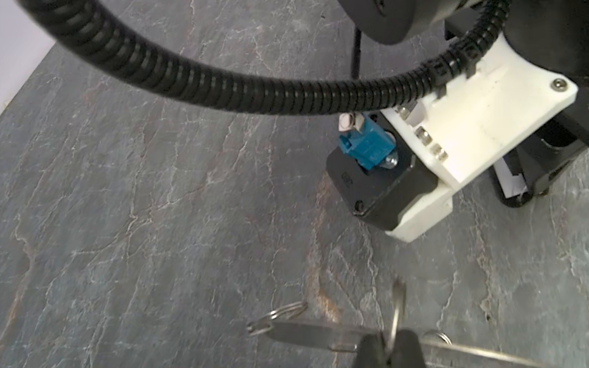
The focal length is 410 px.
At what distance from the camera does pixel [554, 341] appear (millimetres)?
About 205mm from the camera.
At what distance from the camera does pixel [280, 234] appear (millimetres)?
About 304mm from the camera.
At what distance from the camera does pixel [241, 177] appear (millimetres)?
About 340mm from the camera.
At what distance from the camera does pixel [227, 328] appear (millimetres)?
About 294mm from the camera.
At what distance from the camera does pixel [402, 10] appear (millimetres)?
About 81mm from the camera.
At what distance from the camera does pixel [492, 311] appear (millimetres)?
About 223mm from the camera.
